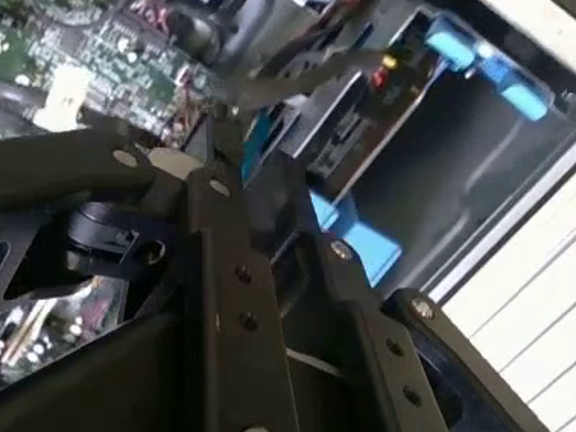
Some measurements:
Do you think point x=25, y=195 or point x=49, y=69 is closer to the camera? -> point x=25, y=195
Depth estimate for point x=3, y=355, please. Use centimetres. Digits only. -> 40
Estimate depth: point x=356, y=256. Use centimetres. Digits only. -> 12
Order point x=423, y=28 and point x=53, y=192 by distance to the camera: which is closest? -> point x=53, y=192
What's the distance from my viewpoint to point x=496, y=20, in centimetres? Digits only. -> 20
